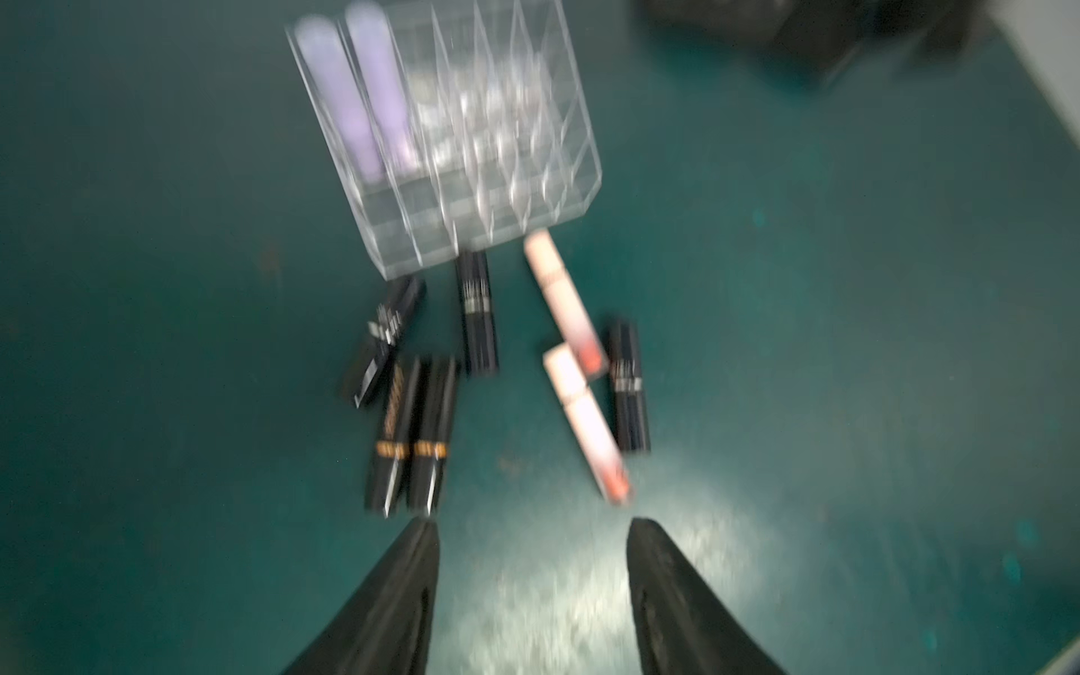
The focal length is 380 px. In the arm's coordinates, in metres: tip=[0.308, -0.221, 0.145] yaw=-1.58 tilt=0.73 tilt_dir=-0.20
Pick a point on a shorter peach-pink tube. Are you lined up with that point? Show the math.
Shorter peach-pink tube: pixel (560, 364)
Where the gripper would land, going straight down: (497, 475)
Gap right in the image: about 0.035 m
Gap up in the image: about 0.060 m
Image right, in the arm's axes = (cos(yaw), sin(yaw)) = (cos(-1.58), sin(-1.58)) = (-0.009, -1.000)
Image up, in the arm's axes = (-sin(yaw), cos(yaw)) = (1.000, -0.009)
Move = gap right * image right + gap up * image up = 0.035 * (-0.009, -1.000) + 0.060 * (1.000, -0.009) = (0.060, -0.036) m
Goal = tip + move = (0.308, -0.221) + (0.060, -0.036) = (0.368, -0.257) m
Distance to move = sqrt(0.060^2 + (-0.036)^2) = 0.070 m
Lined up (within 0.02 m)? 0.070 >= 0.02, so no
